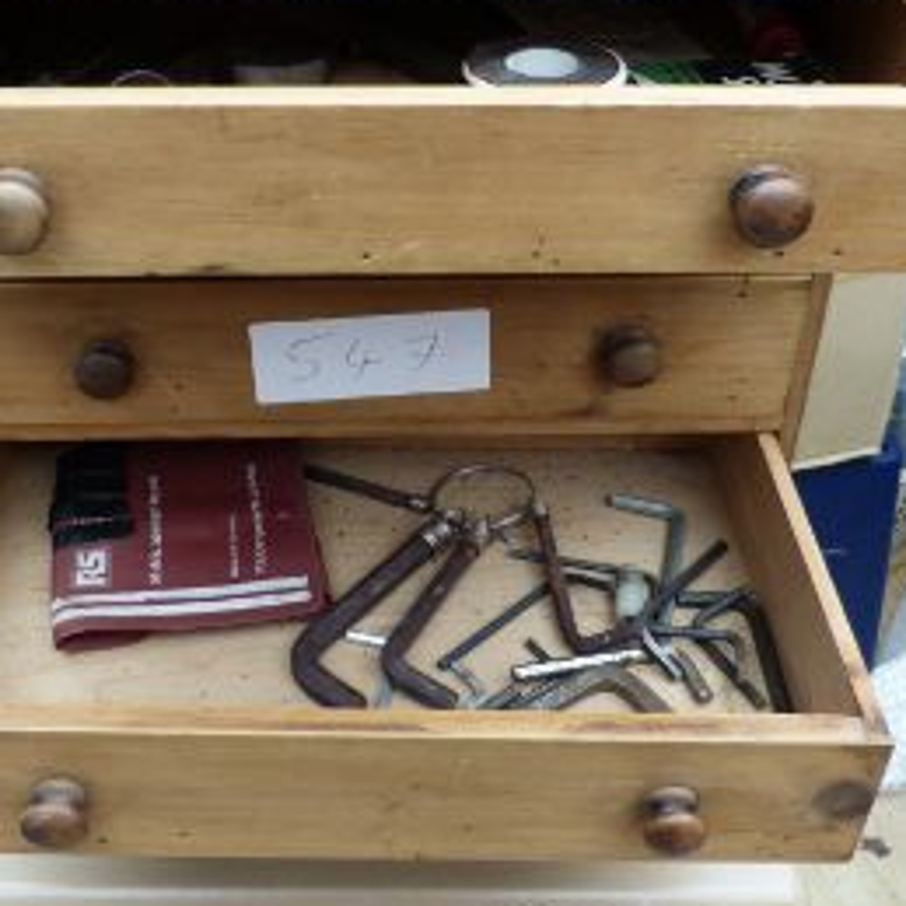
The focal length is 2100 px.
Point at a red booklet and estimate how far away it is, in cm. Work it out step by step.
Position in the image: (194, 547)
Opposite edges: (54, 603), (306, 501)
Span in the image = sqrt((306 - 54)^2 + (603 - 501)^2) = 272 px
True span ≈ 10.4 cm
Depth = focal length * true span / span in the image = 2100 * 10.4 / 272 = 80.3 cm
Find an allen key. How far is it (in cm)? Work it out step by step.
Position in the image: (358, 610)
Opposite edges: (299, 687), (442, 515)
Span in the image = sqrt((442 - 299)^2 + (687 - 515)^2) = 224 px
True span ≈ 8.4 cm
Depth = focal length * true span / span in the image = 2100 * 8.4 / 224 = 78.8 cm
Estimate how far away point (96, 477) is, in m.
0.831
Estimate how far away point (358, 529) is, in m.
0.833
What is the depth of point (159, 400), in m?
0.763
